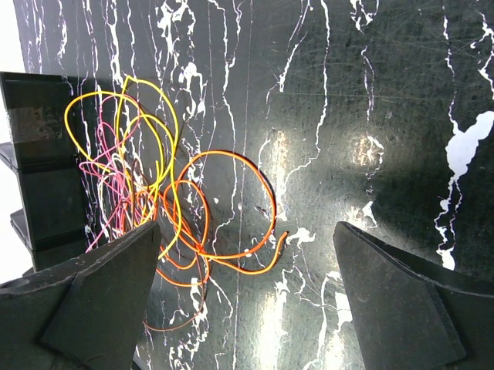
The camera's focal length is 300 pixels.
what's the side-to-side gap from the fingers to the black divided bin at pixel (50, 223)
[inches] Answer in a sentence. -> Laterally, the black divided bin at pixel (50, 223) lies away from the gripper tips by 11.6 in left.
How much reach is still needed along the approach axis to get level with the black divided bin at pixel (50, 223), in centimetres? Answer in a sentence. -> Along where the gripper points, the separation between its tips and the black divided bin at pixel (50, 223) is 16.7 cm.
